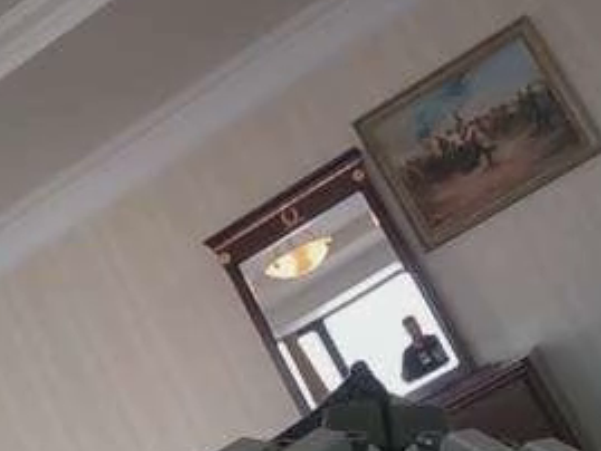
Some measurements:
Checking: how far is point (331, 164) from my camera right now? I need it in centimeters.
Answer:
Roughly 341.7 cm from the viewpoint.
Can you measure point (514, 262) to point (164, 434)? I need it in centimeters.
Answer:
It's about 156.5 cm.
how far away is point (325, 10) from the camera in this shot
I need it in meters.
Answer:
Around 3.428 m.
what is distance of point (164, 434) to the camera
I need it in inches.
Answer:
Looks like 141.0 in.
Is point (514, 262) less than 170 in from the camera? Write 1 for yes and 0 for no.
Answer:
1
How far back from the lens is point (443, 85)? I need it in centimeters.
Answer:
The camera is 333.7 cm from point (443, 85).
